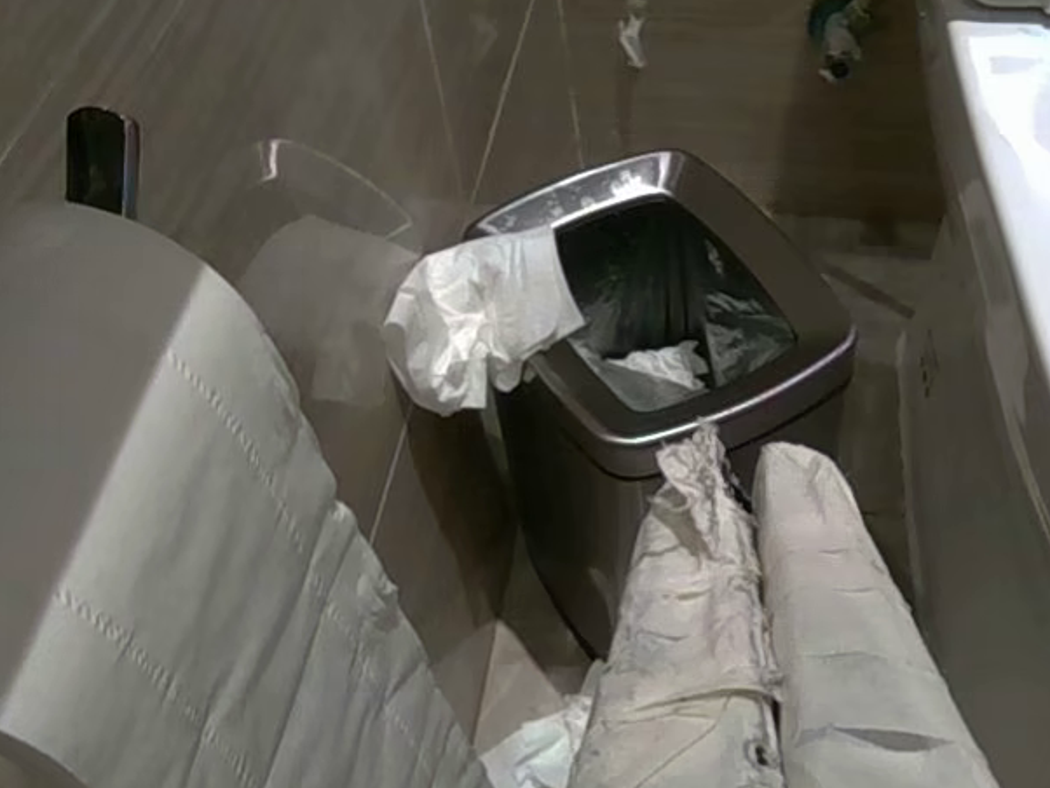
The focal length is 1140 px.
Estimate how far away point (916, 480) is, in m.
0.920
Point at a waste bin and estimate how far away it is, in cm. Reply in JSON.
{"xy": [710, 340], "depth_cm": 76.8}
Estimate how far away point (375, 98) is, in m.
0.560
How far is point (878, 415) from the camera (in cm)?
100.5
